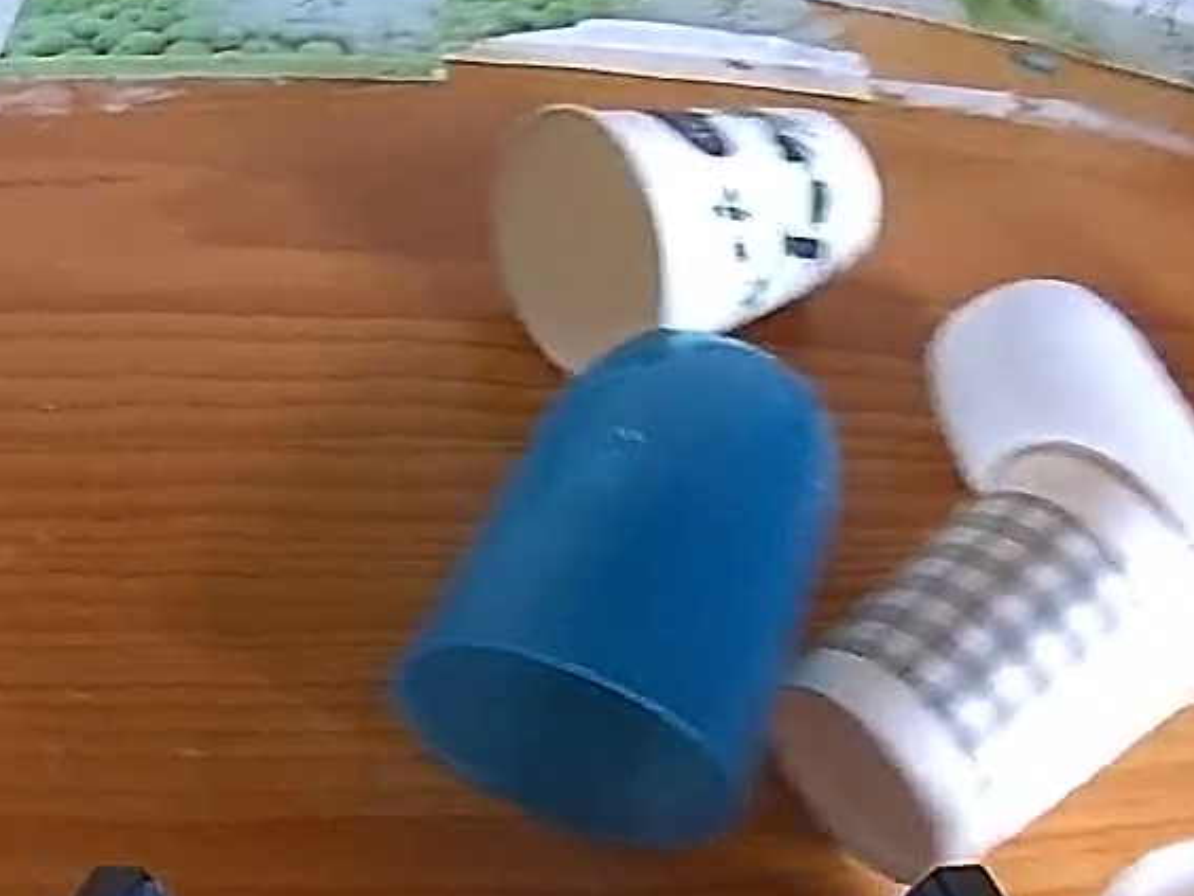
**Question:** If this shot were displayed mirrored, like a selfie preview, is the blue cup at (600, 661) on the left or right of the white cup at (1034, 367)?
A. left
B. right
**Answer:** B

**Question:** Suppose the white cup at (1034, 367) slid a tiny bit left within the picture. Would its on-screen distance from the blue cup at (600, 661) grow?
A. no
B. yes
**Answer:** A

